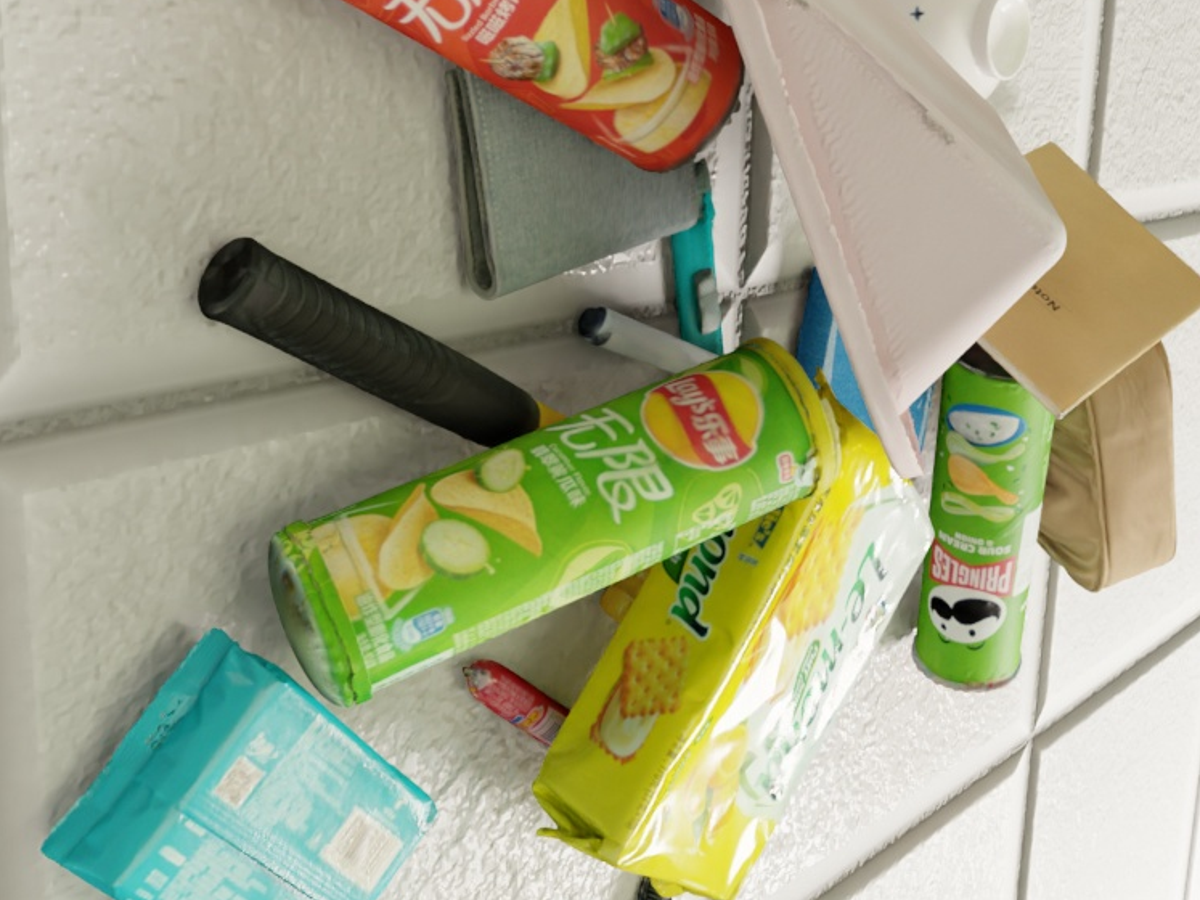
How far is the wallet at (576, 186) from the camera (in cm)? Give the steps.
Edges: (455, 184), (707, 184)
Real size across the view ≈ 10.8 cm
Size in the image = 707 - 455 = 252 px
Focal length ≈ 1470 px
Distance from the camera = focal length * real size / size in the image = 1470 * 10.8 / 252 = 63.0 cm
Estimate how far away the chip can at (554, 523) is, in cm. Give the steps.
Edges: (287, 635), (817, 390)
Real size across the view ≈ 22.8 cm
Size in the image = sqrt((817 - 287)^2 + (635 - 390)^2) = 584 px
Distance from the camera = focal length * real size / size in the image = 1470 * 22.8 / 584 = 57.4 cm
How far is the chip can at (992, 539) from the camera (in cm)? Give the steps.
Edges: (997, 364), (959, 690)
Real size across the view ≈ 20.1 cm
Size in the image = sqrt((997 - 959)^2 + (690 - 364)^2) = 328 px
Distance from the camera = focal length * real size / size in the image = 1470 * 20.1 / 328 = 90.1 cm
